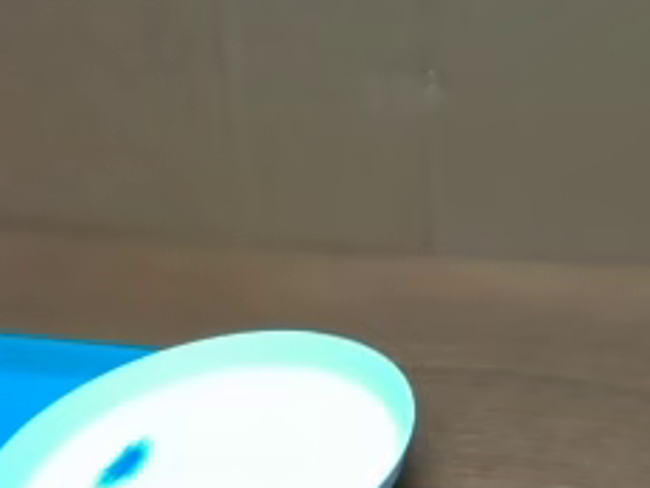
Is distance camera to the surface at 163,447 smaller than 30 cm? Answer yes or no. no
Is distance camera to the surface at 7,194 smaller than 44 cm? Answer yes or no. no
Is distance camera to the surface at 508,270 smaller than 100 cm? Answer yes or no. yes
Is distance camera to the surface at 155,194 smaller than 34 cm? Answer yes or no. no
Is distance camera to the surface at 133,394 smaller than 92 cm? Answer yes or no. yes
Is distance camera to the surface at 205,323 smaller than 150 cm? Answer yes or no. yes
